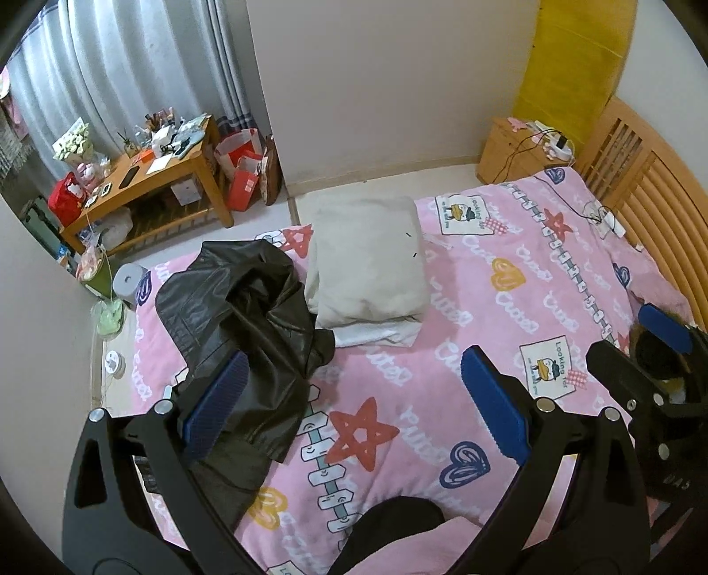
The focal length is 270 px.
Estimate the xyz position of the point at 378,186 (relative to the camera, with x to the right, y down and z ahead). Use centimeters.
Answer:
(13.3, -53.6, 159.1)

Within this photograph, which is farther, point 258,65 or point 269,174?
point 269,174

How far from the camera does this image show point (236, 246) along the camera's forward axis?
742mm

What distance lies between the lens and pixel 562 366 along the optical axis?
58.3 centimetres

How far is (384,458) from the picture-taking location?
488 mm

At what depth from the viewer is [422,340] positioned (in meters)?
0.64

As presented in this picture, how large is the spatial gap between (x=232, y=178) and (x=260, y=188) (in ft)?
0.61

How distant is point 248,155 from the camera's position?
139.1cm

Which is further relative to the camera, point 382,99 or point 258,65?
point 382,99

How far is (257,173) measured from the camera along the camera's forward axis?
1.35m

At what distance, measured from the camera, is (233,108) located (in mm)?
1341

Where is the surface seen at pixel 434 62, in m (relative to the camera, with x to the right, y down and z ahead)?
(0.397, -1.084, 1.033)

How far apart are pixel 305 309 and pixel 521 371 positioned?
1.855 feet

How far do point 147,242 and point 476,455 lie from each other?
199.0cm

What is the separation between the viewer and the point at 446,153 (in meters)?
1.60

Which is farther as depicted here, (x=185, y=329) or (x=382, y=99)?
(x=382, y=99)

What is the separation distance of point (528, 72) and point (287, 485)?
2.19 meters

